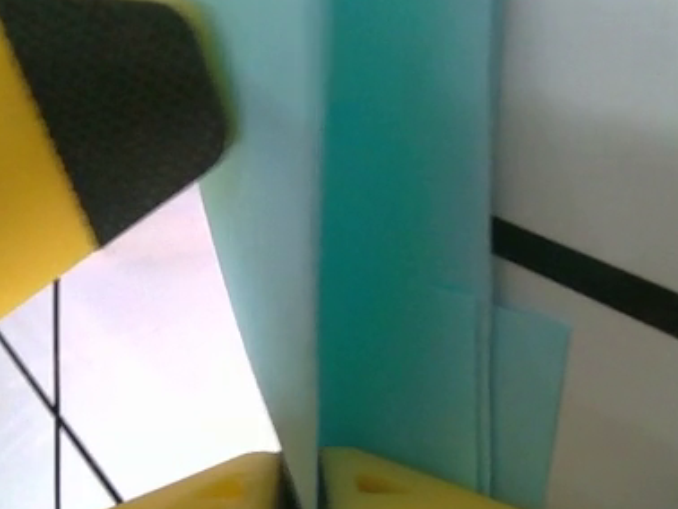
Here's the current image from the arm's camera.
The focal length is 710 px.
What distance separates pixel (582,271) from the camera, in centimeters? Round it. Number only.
7
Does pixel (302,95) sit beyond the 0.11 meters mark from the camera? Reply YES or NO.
NO
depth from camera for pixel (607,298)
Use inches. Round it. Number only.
3
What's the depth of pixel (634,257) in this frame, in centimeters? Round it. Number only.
7
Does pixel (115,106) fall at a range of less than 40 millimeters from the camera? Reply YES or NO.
NO
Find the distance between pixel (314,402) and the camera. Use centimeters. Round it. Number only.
9
